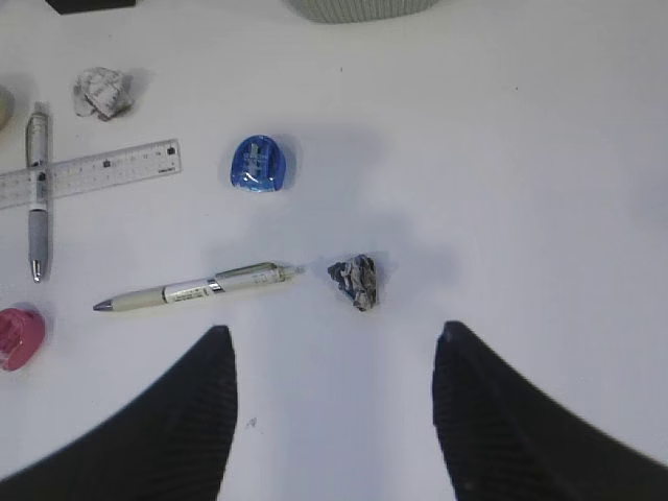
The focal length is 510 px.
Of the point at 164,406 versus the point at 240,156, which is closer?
the point at 164,406

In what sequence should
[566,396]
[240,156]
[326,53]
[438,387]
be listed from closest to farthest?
[438,387], [566,396], [240,156], [326,53]

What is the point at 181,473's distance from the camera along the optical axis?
0.082 m

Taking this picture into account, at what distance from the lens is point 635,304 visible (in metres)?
0.316

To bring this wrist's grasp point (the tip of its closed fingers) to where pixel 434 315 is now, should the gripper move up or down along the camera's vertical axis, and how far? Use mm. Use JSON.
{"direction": "down", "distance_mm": 30}

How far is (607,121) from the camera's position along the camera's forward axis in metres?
0.348

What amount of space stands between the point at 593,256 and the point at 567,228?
2.3cm

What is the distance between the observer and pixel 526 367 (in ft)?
1.040

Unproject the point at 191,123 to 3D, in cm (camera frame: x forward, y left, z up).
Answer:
(39.9, 11.2, 8.3)

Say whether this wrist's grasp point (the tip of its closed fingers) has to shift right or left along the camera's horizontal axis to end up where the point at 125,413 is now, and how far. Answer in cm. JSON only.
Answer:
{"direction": "left", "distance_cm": 3.2}

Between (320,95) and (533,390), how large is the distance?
330 millimetres

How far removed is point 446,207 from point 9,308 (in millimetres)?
313

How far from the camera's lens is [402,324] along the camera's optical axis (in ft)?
1.099

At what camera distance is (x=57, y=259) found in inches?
15.21

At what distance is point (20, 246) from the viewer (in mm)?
394

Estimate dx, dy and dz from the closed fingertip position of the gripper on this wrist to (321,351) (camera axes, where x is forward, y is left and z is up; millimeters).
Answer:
(218, 8, -54)

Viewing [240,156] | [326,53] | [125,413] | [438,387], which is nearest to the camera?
[125,413]

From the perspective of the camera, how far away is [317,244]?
35.8 cm

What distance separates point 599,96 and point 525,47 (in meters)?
0.062

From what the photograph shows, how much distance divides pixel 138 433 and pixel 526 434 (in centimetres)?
5.6

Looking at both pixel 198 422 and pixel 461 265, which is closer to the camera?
pixel 198 422

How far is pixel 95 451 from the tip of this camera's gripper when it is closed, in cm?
6.0

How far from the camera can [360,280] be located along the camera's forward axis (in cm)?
32.9

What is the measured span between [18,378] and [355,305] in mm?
249

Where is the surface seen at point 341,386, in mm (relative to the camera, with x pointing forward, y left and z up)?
(332, -4, -101)

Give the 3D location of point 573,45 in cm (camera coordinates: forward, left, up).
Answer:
(36.6, -16.9, 13.2)
